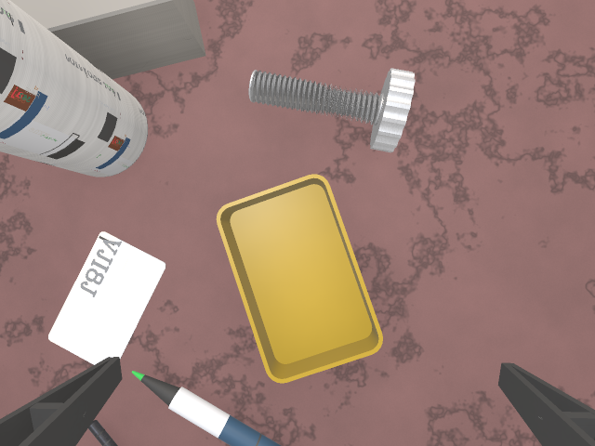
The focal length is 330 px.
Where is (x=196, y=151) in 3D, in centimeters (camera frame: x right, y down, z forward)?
(-7.2, -5.1, 23.7)

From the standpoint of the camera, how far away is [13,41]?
0.130 meters

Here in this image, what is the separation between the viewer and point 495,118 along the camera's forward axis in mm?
227

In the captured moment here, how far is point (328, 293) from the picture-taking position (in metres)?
0.225

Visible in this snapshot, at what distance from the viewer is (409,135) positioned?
22.9cm

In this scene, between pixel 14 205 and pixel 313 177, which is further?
pixel 14 205

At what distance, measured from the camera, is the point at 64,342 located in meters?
0.235

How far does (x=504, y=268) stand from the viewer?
8.75 inches

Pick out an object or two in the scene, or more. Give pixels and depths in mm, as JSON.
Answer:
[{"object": "can", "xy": [62, 103], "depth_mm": 159}, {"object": "block", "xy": [123, 31], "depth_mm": 197}, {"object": "card", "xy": [107, 300], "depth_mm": 235}, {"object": "bolt", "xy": [343, 101], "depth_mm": 200}, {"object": "tray", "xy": [298, 279], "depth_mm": 226}, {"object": "marker", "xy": [204, 414], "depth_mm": 216}]

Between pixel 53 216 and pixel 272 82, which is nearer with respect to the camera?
pixel 272 82

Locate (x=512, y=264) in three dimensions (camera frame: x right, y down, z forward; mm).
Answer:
(143, 28, 222)

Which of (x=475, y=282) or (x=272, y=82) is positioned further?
(x=475, y=282)

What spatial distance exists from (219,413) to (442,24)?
30.4 cm

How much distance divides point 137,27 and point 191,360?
21.4 centimetres

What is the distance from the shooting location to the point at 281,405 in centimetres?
22.6

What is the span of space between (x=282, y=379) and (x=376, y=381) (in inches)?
2.64

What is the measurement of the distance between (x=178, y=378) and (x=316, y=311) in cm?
10.7

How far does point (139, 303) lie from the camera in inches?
9.20
